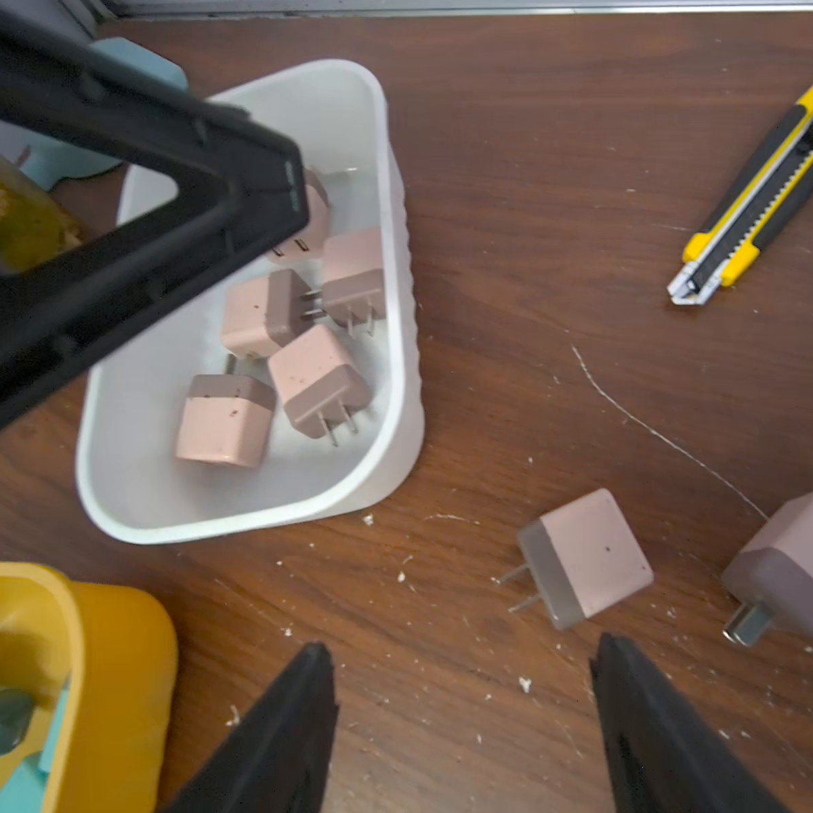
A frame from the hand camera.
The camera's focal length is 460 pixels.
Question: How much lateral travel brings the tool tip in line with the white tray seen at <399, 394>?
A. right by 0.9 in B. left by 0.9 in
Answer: B.

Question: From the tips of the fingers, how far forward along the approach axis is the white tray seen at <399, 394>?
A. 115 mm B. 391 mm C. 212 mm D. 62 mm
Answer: A.

